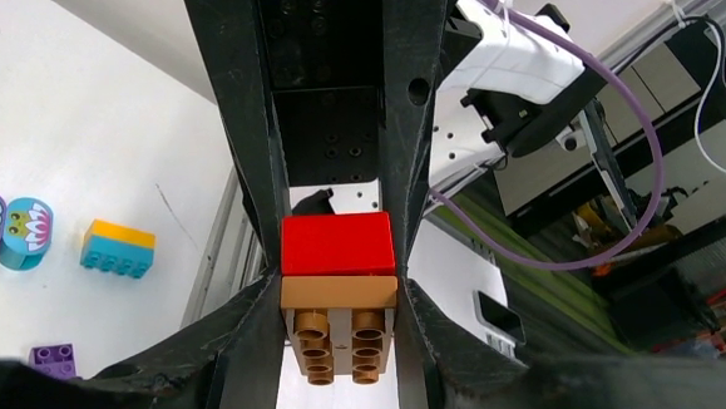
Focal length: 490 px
Prompt: Drag the purple brick at (x=54, y=360) horizontally toward the nearest side edge of the frame. Which of its sides is at the back, right or left?
Response: right

Prompt: If the purple brick at (x=54, y=360) were pushed directly toward the centre of the photo, which way would it move in the image, left or right?
Response: right

Prompt: Seen from the wrist camera, if the arm fetches the blue-and-yellow brick at (x=118, y=250) and brings it back to the gripper's starting point, is the trip back a move to the left?
Response: no

Prompt: With y measured downward from the top of the image, whose center has the lower y number, the blue-and-yellow brick at (x=118, y=250) or the purple brick at (x=54, y=360)?
Response: the blue-and-yellow brick

